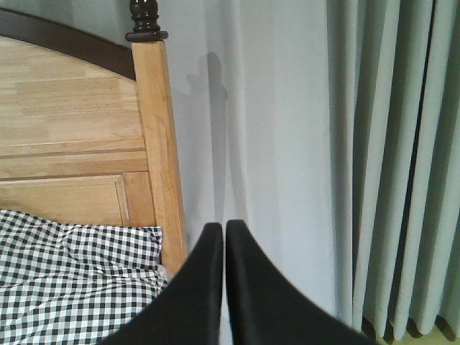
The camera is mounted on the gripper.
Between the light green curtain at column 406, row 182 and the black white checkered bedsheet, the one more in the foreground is the black white checkered bedsheet.
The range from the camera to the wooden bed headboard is 0.84 meters.
